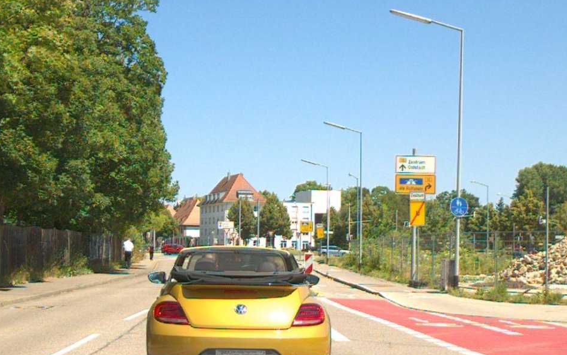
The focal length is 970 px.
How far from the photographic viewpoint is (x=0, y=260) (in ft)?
107

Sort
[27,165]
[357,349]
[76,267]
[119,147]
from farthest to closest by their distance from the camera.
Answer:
[119,147] → [76,267] → [27,165] → [357,349]

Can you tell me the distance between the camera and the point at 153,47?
4778cm

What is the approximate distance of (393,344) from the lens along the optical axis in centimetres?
1570

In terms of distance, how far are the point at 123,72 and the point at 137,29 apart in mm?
2338

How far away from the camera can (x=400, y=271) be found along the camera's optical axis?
46.3 m

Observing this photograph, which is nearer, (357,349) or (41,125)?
(357,349)

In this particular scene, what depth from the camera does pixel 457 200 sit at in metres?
32.1

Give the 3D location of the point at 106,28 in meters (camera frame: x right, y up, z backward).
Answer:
(-9.14, 7.29, -50.11)

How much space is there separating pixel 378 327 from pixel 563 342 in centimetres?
385

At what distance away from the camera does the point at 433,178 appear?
38930 millimetres

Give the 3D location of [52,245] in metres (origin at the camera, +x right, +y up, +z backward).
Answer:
(-9.90, -2.73, -41.08)

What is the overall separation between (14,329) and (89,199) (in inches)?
924

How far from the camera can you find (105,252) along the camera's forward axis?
55.8m

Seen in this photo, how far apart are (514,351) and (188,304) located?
25.1 feet

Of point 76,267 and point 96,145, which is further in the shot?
point 76,267

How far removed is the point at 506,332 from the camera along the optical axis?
1829 cm

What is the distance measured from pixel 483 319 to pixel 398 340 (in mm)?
6886

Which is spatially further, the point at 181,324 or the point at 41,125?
the point at 41,125

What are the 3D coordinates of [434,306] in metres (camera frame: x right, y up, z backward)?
(4.23, -3.45, -27.44)

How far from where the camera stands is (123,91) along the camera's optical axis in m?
46.1

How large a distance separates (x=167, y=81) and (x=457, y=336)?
3456cm

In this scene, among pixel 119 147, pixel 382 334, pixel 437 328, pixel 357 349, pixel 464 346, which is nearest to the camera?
pixel 357 349
